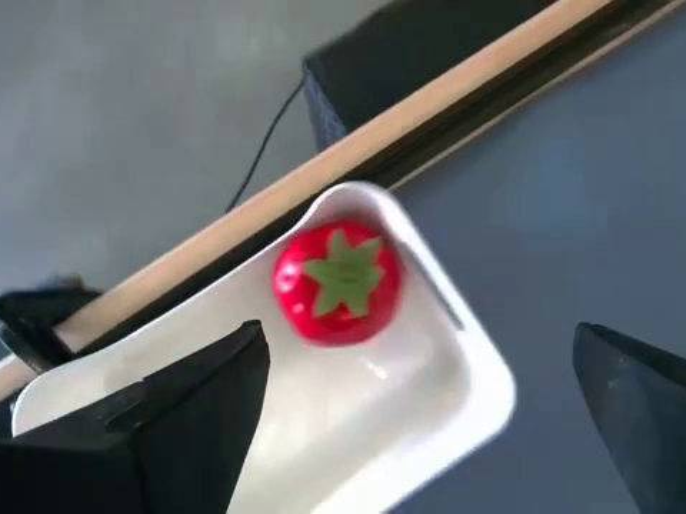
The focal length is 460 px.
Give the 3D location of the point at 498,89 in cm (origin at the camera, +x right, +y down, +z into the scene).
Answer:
(10.0, -10.8, 29.0)

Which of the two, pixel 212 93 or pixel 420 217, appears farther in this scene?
pixel 212 93

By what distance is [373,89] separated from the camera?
61.3 centimetres

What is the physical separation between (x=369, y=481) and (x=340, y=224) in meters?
0.145

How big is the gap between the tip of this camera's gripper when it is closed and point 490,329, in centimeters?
20.4

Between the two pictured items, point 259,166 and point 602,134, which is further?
point 259,166

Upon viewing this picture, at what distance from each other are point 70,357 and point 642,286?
35.8 centimetres

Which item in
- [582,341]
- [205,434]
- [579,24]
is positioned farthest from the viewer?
[579,24]

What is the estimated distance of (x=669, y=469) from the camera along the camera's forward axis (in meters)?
0.071

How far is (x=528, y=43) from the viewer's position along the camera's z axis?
0.288 metres

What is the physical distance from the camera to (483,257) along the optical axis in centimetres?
29.7

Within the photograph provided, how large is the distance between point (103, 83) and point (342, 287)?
121.0 cm

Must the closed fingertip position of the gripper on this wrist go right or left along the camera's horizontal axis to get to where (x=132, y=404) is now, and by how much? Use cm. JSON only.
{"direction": "left", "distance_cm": 5.0}

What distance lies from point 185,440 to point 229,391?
0.048 ft

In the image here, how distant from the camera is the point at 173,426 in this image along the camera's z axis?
0.227ft

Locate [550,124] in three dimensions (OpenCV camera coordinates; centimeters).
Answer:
(13.9, -8.8, 29.8)

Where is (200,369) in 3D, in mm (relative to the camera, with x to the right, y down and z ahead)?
(-24, 19, 82)

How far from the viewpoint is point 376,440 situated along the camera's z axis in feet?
0.905

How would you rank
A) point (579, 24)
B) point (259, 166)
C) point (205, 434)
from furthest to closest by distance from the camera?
1. point (259, 166)
2. point (579, 24)
3. point (205, 434)

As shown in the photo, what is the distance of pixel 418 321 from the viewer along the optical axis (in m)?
0.283

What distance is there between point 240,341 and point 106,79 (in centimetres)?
131.0

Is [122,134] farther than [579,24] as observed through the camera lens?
Yes

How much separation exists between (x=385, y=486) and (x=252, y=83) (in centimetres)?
111.0

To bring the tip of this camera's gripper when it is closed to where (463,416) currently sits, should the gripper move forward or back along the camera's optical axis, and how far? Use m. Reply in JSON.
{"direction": "forward", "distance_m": 0.148}

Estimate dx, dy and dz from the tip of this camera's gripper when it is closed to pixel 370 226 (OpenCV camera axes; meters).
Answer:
(-0.005, -0.036, 0.132)

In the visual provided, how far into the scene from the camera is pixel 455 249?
298 millimetres

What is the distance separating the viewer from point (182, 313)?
0.241 meters
